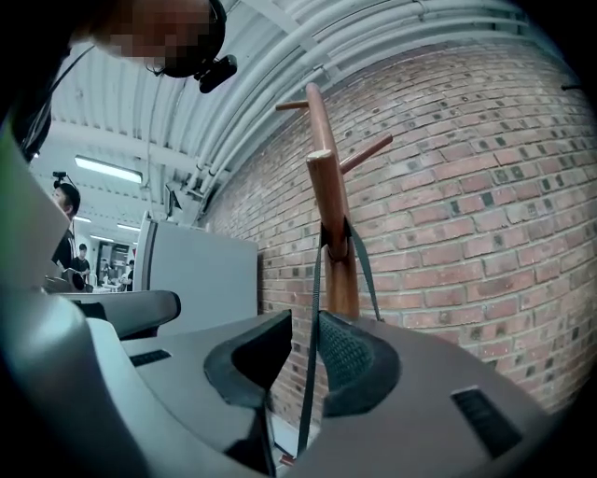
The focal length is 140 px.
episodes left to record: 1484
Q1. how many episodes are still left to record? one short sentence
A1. There are 1484 episodes left to record.

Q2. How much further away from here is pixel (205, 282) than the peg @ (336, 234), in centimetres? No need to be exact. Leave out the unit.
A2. 39

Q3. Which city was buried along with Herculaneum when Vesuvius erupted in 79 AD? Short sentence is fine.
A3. Pompeii was buried in that eruption.

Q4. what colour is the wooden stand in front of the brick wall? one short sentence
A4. The wooden stand is reddish brown.

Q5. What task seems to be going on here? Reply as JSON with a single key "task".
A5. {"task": "hanging something by its strap on a wooden coat stand, or taking it off"}

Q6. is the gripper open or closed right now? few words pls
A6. Open, with a gap between the jaws

